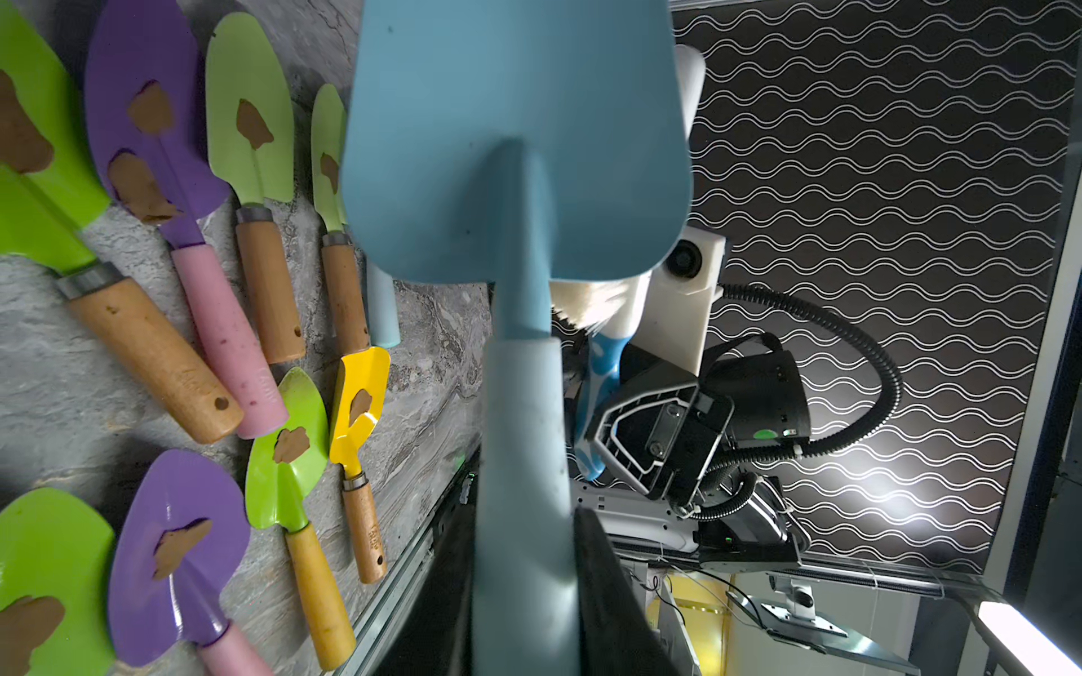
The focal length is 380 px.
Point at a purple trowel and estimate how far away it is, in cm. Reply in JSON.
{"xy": [182, 545], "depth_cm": 19.9}
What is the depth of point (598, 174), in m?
0.094
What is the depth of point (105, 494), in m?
0.172
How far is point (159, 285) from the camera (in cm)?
19.0
